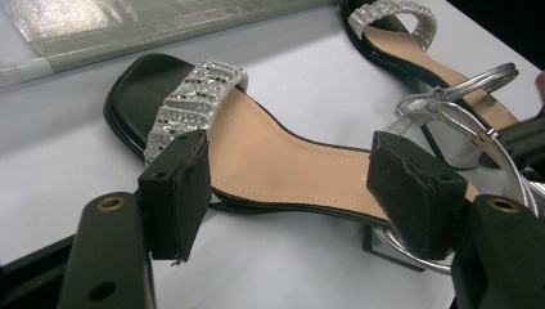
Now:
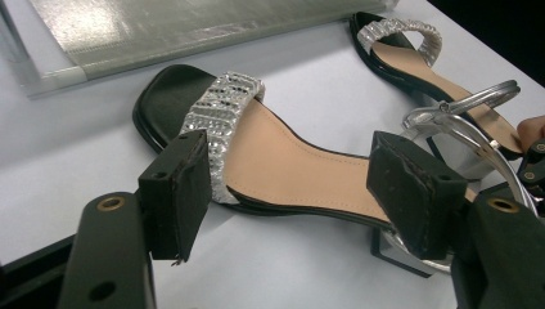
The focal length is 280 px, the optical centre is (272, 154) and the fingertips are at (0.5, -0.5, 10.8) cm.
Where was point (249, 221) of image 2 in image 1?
[233, 219]
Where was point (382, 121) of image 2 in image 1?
[374, 110]
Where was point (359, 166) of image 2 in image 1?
[349, 159]
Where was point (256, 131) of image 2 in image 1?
[239, 125]
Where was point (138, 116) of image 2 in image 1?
[109, 111]
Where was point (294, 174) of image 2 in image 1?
[280, 169]
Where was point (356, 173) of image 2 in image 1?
[347, 166]
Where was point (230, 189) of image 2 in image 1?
[211, 187]
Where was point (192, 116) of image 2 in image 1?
[165, 110]
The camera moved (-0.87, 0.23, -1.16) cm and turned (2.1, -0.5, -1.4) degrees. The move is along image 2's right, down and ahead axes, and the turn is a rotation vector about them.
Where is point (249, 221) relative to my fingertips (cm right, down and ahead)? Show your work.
In image 1: (233, 219)
Lens distortion: small
Without the rotation = (233, 219) rotated by (-2.1, 0.5, 1.4) degrees = (233, 229)
Shift in x = 233 - 249 = -16 px
Pixels from centre = 233 - 272 = -39 px
Depth = (focal length · move right - pixels from centre · move ahead) / shift = (280 · (-0.87) - (-39) · (-1.16)) / (-16) = (-243.6 - 45.24) / (-16) = -288.84 / (-16) = 18.1 cm
Right of the camera = (x - centre x) · depth / focal length = (249 - 272) · 18.1 / 280 = -1.5 cm
Down from the camera = (y - centre y) · depth / focal length = (221 - 154) · 18.1 / 280 = 4.3 cm
From the fingertips = (right, down, depth) - fingertips = (-1.5, 4.3, 18.1) - (0.5, -0.5, 10.8) = (-2.0, 4.8, 7.3) cm
Would closing now pinch that exact spot? no
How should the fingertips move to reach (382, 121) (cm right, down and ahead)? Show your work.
In image 1: (374, 110)
Lens distortion: small
Without the rotation = (374, 110) rotated by (-2.1, 0.5, 1.4) degrees = (377, 123)
Shift in x = 377 - 382 = -5 px, too small to triangulate
Estimated depth ≈ 27.8 cm
Right of the camera = (x - centre x) · depth / focal length = (382 - 272) · 27.8 / 280 = 10.9 cm
Down from the camera = (y - centre y) · depth / focal length = (121 - 154) · 27.8 / 280 = -3.3 cm
From the fingertips = (right, down, depth) - fingertips = (10.9, -3.3, 27.8) - (0.5, -0.5, 10.8) = (10.4, -2.8, 17.0) cm
Would closing now pinch that exact spot? no
